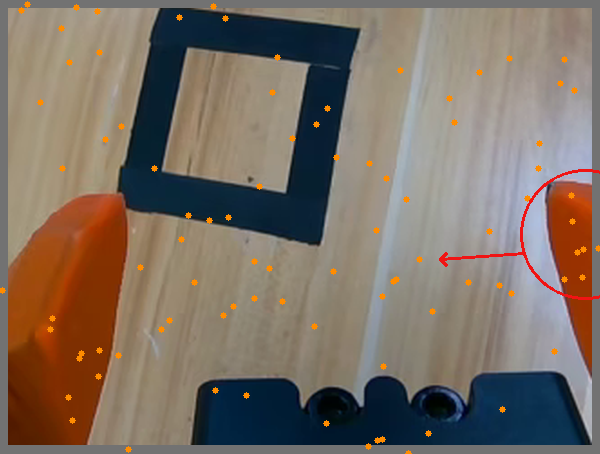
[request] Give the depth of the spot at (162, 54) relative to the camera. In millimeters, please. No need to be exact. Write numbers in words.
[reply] Three hundred forty-five millimetres
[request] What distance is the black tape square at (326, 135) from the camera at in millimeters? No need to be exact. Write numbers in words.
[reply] Three hundred twenty-three millimetres
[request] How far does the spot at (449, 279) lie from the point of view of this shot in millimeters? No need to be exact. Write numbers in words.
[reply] Three hundred five millimetres
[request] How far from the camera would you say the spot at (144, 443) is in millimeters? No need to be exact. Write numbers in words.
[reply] Three hundred thirty millimetres
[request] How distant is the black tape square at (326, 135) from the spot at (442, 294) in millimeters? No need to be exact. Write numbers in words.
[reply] Eighty-seven millimetres
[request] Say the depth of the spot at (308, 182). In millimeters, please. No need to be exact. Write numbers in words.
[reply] Three hundred twenty-three millimetres
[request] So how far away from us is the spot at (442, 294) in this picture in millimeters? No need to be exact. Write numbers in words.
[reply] Three hundred five millimetres
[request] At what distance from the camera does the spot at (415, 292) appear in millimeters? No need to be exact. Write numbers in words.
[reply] Three hundred eight millimetres
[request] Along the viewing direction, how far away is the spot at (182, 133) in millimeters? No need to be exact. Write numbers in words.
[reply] Three hundred thirty-nine millimetres
